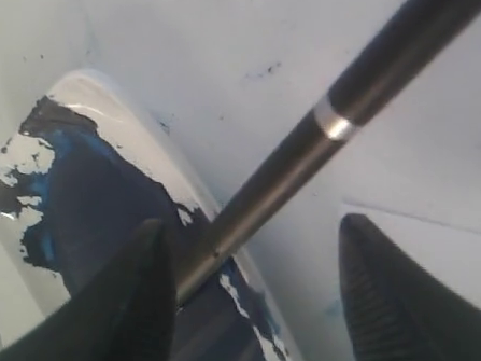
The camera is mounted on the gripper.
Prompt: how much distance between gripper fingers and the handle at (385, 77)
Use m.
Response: 0.05

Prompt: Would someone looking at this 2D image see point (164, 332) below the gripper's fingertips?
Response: yes

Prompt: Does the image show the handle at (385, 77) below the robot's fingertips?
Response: no

